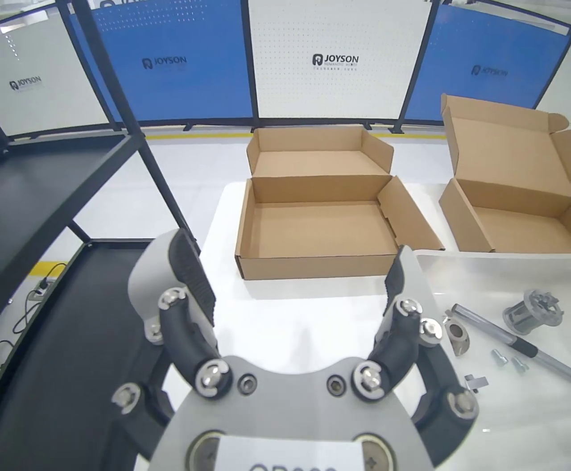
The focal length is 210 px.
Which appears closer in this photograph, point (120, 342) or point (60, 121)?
point (120, 342)

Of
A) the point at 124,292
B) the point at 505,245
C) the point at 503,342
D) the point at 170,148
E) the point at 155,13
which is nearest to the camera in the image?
the point at 503,342

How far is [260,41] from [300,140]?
1408mm

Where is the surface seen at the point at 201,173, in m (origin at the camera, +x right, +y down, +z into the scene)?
(-0.638, -0.489, 1.638)

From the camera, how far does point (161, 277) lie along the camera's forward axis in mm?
85

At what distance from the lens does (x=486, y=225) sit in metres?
0.447

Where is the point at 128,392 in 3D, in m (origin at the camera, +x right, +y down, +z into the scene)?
(-0.052, 0.052, 0.067)

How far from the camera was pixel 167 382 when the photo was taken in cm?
26.0

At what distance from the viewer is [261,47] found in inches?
57.87

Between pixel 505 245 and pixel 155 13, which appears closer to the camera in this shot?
pixel 505 245

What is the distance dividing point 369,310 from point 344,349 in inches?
2.91

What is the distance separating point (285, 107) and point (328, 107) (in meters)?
0.356

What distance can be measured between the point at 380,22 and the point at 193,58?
1364mm

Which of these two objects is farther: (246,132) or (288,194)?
(246,132)

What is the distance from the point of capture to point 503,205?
18.33 inches

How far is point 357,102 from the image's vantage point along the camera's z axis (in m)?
1.715

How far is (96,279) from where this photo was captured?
0.598m

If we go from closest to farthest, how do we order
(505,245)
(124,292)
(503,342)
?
(503,342) → (505,245) → (124,292)

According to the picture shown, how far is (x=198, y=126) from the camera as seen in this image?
201.9 cm

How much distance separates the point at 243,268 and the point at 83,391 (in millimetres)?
436

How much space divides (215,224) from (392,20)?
1.925 metres

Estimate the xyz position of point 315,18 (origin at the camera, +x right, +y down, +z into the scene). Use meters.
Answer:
(0.206, -1.471, 1.348)

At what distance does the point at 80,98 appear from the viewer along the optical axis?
177.8 cm
